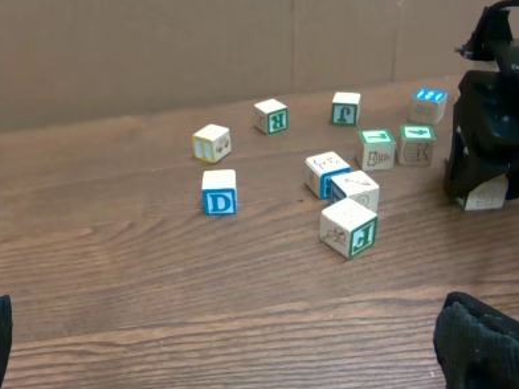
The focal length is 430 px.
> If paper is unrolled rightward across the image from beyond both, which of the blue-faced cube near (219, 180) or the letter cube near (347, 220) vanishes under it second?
the letter cube
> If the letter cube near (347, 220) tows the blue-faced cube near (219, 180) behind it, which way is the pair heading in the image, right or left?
right
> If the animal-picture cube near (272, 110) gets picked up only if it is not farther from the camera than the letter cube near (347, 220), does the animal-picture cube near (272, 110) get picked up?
no
